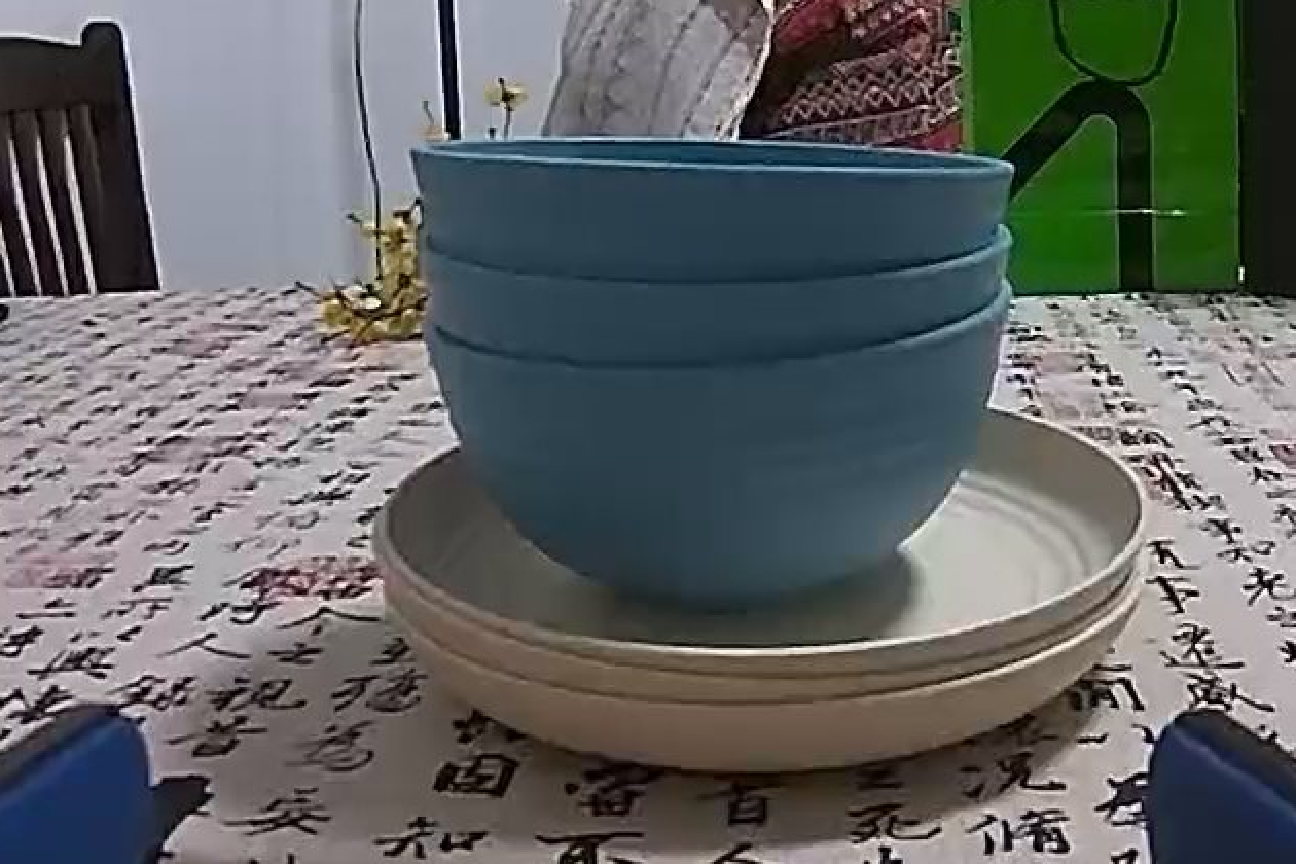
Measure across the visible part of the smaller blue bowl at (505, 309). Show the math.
True span ≈ 13.5 cm
Edge pixels: (429, 306), (999, 292)
Span in the image = √((999 − 429)² + (306 − 292)²) = 570 px
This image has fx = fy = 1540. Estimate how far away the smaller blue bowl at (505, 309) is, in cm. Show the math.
Depth = focal length × true span / span in the image = 1540 × 13.5 / 570 = 36.5 cm
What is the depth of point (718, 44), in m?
1.458
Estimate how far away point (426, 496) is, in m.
0.424
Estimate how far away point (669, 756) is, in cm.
33.0
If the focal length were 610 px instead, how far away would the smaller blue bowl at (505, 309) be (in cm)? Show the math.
Depth = focal length × true span / span in the image = 610 × 13.5 / 570 = 14.4 cm
